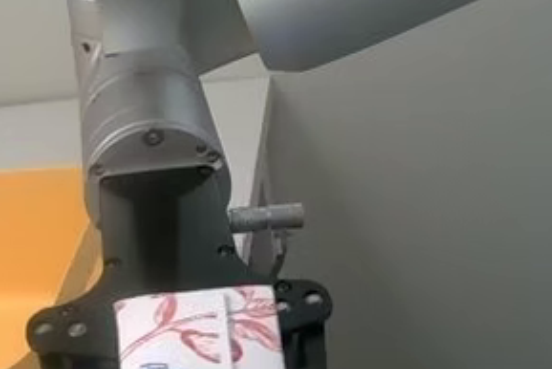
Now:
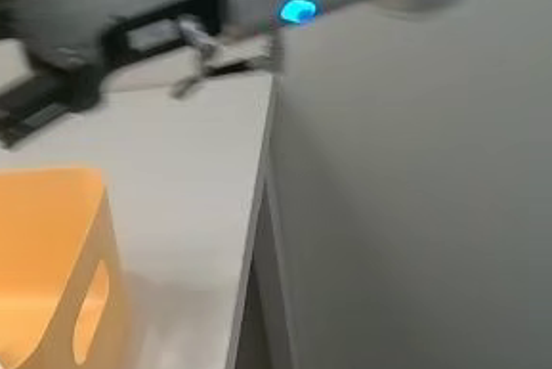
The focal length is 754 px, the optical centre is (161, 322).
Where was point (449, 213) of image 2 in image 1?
[446, 214]
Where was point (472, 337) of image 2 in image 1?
[469, 339]
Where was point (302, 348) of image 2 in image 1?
hidden
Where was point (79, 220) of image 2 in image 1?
[76, 221]
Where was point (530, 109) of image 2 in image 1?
[526, 111]
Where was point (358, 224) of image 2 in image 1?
[355, 226]
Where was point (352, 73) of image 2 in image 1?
[349, 75]
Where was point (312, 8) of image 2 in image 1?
moved
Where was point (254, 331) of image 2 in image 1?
hidden
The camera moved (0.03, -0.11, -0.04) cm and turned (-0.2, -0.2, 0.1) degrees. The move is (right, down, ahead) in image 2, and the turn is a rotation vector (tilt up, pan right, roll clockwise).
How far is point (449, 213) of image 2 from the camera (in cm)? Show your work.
Match in image 1: (446, 214)
Lens distortion: small
Corrected for the turn = (446, 214) rotated by (0.2, 0.2, -0.1) degrees = (449, 211)
Disparity in y = 211 − 213 = -2 px, too small to triangulate
Estimated depth ≈ 87.4 cm
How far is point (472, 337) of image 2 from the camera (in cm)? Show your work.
Match in image 1: (469, 339)
Lens distortion: small
Corrected for the turn = (469, 339) rotated by (0.2, 0.2, -0.1) degrees = (472, 336)
Disparity in y = 336 − 337 = -1 px, too small to triangulate
Estimated depth ≈ 99.6 cm
